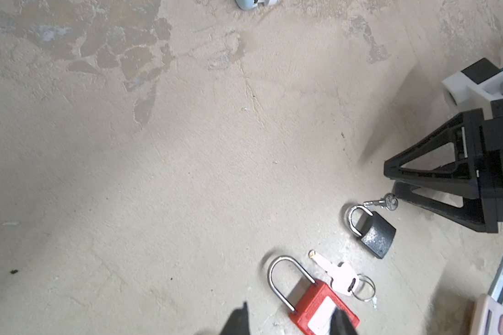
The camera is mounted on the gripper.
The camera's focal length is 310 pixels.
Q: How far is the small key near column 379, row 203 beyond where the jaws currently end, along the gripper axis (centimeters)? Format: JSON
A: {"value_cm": 19.2}
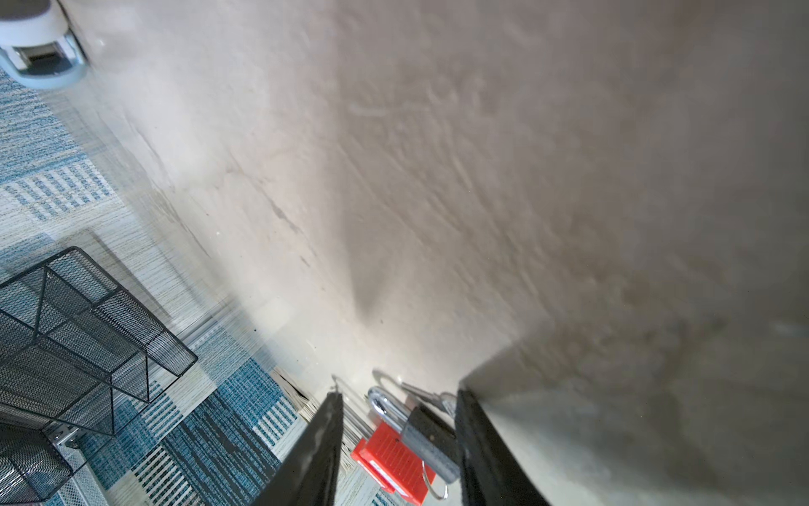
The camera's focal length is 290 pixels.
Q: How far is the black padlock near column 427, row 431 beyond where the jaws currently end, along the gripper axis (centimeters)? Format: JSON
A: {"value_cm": 1.4}
